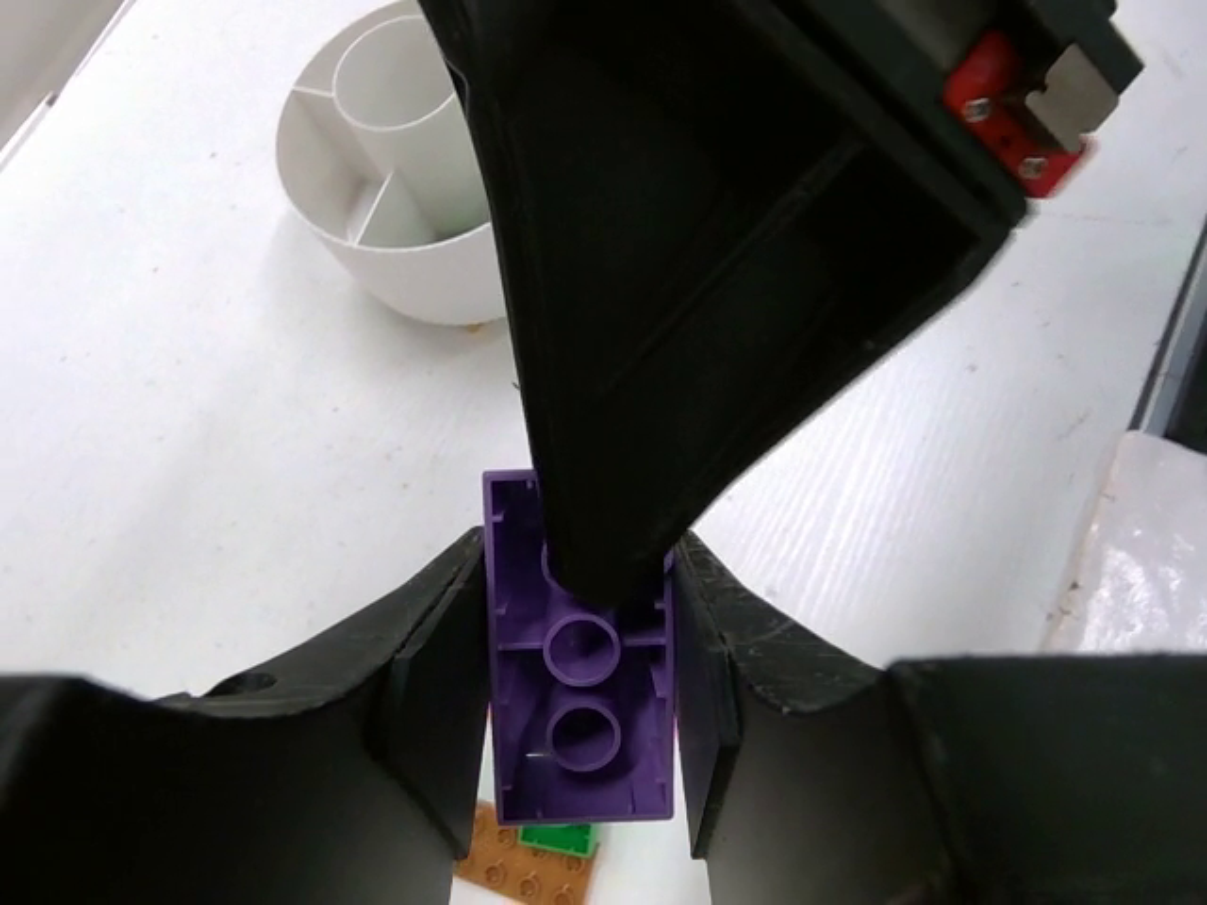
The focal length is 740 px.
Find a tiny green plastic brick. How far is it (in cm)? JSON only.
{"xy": [572, 843], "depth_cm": 30.6}
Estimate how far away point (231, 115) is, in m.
0.484
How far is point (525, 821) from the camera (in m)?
0.131
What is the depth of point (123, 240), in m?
0.467
